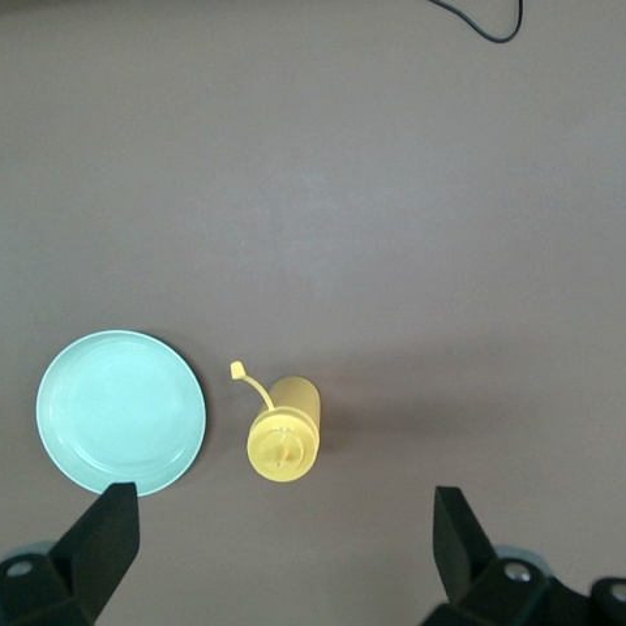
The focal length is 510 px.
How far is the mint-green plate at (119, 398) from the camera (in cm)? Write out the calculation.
Physical size ≈ 19.5 cm
Edge pixels: (37, 412), (204, 412)
Size in the image = 204 - 37 = 167 px
Depth = focal length × physical size / size in the image = 510 × 19.5 / 167 = 59.6 cm
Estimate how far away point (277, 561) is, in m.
0.622
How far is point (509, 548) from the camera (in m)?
0.614
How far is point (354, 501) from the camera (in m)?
0.614
